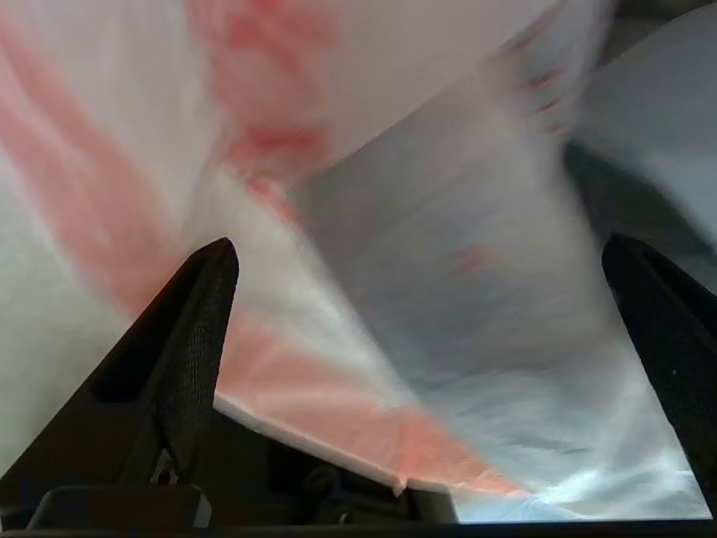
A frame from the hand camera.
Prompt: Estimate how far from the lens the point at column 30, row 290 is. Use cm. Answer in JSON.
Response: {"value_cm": 45}

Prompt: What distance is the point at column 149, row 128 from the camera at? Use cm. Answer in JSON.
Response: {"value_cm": 34}

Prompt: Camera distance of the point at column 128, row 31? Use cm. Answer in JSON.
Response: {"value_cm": 31}

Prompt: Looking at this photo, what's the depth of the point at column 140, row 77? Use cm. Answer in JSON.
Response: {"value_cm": 32}

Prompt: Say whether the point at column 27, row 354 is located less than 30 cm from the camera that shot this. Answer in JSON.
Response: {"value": false}

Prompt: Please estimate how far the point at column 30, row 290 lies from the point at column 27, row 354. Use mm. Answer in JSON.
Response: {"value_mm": 94}

